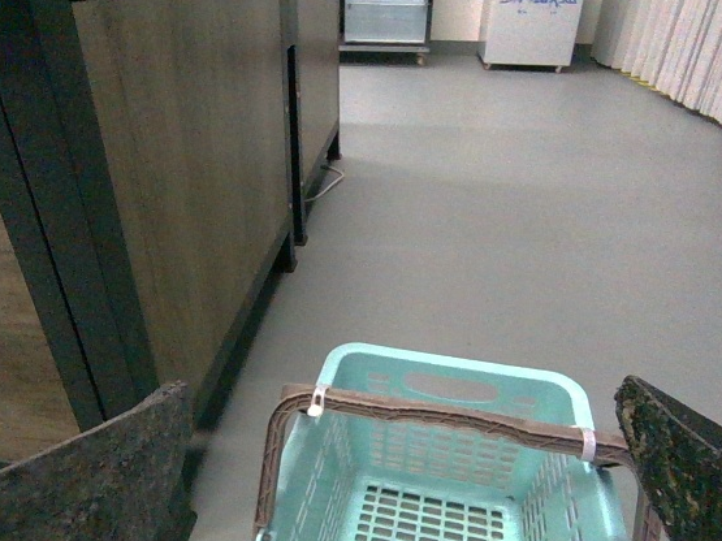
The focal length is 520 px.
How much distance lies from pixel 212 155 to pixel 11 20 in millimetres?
316

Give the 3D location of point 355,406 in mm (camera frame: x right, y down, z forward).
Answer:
(-4, 101, 383)

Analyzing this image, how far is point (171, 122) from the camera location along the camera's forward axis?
0.501m

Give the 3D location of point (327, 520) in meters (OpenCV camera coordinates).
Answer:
(-0.036, 0.267, 0.544)

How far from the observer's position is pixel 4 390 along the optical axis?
48.8cm

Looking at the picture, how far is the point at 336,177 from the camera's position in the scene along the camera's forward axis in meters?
1.665

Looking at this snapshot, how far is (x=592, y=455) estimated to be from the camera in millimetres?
353

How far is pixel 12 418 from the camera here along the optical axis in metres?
0.506

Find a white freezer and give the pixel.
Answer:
(534, 14)

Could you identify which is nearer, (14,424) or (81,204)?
(81,204)

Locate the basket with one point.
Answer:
(450, 384)

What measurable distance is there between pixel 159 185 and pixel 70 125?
138 mm

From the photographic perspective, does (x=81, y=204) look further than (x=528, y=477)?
No

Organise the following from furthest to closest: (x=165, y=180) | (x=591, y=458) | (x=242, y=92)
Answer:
(x=242, y=92) > (x=165, y=180) > (x=591, y=458)

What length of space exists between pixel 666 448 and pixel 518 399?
1.749 feet

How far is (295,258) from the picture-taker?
1.189 meters

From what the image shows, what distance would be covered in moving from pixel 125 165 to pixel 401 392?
0.401 metres

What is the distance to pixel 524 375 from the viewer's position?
57.9 centimetres

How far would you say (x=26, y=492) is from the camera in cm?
6.2
